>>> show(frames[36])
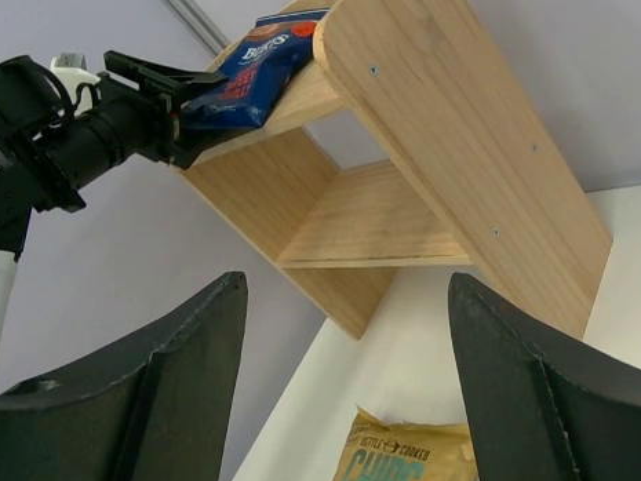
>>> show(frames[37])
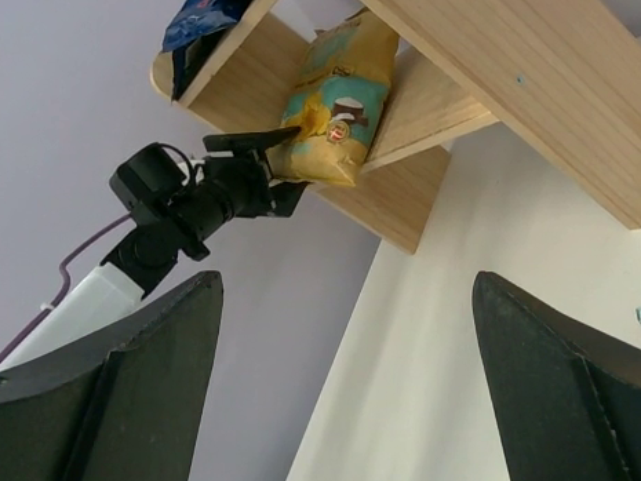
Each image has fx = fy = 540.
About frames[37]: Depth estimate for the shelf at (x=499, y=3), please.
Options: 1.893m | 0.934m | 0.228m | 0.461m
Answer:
0.461m
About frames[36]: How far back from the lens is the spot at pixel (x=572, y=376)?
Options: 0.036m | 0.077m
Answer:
0.077m
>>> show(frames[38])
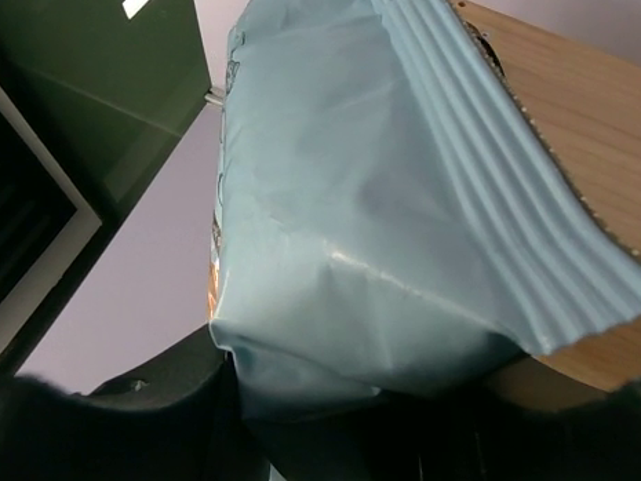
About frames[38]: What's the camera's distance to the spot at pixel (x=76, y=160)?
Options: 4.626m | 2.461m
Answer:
2.461m
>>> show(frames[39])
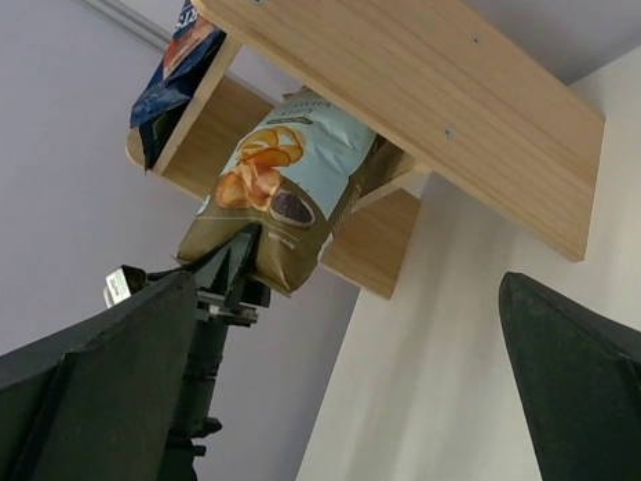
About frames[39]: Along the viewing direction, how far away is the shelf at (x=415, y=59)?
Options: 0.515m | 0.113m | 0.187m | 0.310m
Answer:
0.515m
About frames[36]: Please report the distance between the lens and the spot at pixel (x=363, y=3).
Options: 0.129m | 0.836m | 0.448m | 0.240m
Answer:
0.448m
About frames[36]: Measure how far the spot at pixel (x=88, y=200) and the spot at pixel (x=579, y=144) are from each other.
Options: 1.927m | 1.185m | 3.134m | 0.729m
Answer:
0.729m
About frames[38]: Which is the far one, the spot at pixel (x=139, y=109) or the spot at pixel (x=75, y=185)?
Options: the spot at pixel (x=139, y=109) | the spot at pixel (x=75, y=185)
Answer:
the spot at pixel (x=75, y=185)
